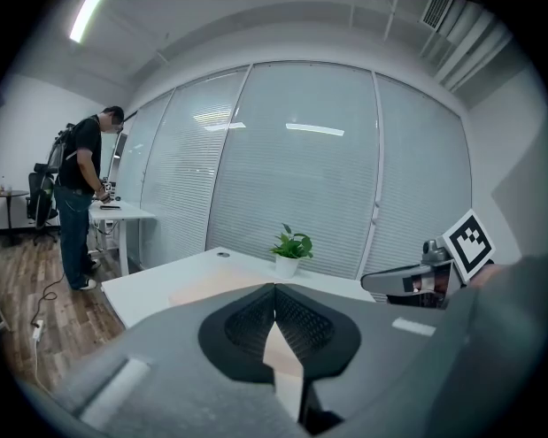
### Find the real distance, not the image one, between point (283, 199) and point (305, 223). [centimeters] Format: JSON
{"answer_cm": 20.1}

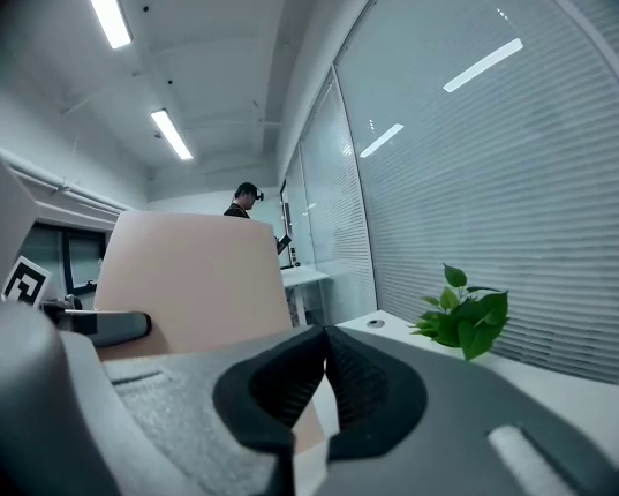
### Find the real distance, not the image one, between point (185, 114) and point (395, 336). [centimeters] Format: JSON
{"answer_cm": 378.8}

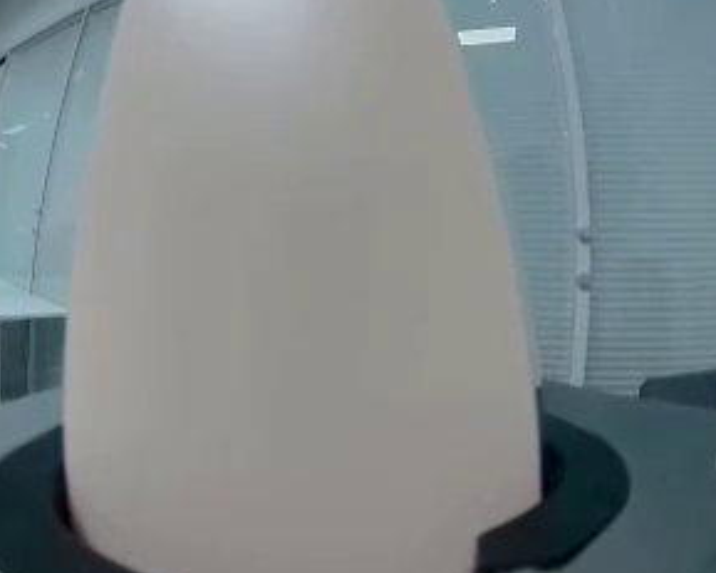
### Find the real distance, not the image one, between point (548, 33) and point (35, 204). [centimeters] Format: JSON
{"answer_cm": 230.5}

